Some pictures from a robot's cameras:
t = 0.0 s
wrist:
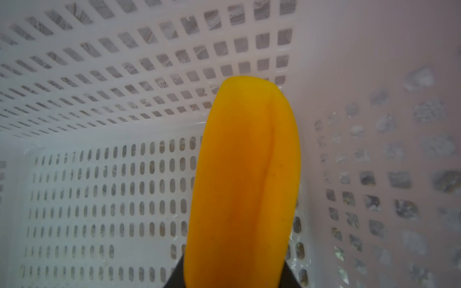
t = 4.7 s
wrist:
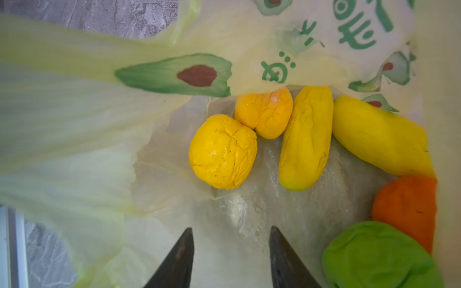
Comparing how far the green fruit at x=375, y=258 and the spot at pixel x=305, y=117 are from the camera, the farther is the spot at pixel x=305, y=117.
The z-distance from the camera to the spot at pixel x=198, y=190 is 19.9cm.
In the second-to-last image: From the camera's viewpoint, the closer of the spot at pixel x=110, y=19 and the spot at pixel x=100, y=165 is the spot at pixel x=110, y=19.
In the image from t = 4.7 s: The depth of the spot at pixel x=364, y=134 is 17.9cm.
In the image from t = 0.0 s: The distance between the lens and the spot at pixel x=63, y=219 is 15.6cm.
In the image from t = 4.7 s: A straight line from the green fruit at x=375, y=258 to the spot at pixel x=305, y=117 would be 12.5cm long.
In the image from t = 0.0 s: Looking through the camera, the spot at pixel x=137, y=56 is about 8.2cm away.
